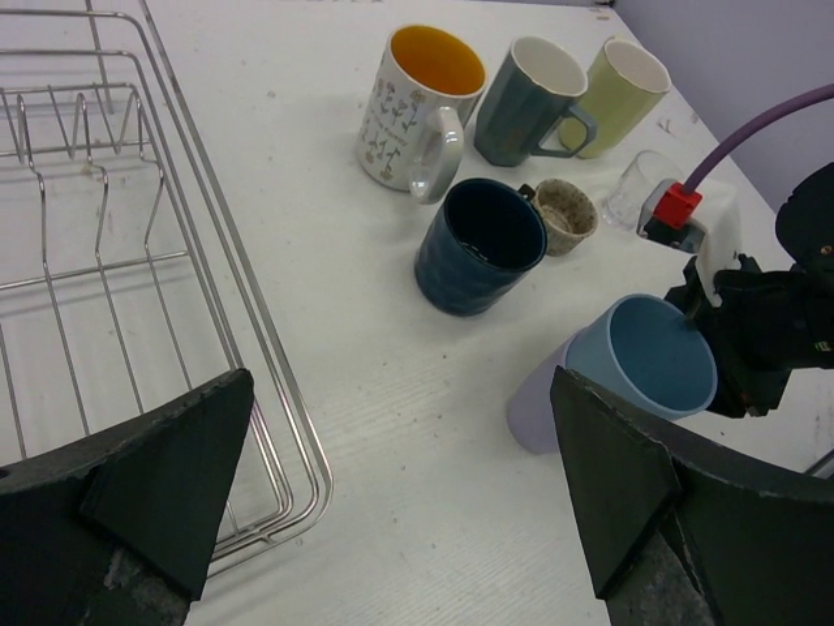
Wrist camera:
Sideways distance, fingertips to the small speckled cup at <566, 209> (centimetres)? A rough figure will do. 16 cm right.
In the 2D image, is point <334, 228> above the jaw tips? Yes.
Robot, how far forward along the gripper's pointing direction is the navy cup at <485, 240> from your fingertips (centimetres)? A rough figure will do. 28 cm.
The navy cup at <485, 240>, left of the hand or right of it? Right.
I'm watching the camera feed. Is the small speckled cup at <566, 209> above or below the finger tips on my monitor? Above.
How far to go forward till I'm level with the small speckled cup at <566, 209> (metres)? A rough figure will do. 0.36 m.
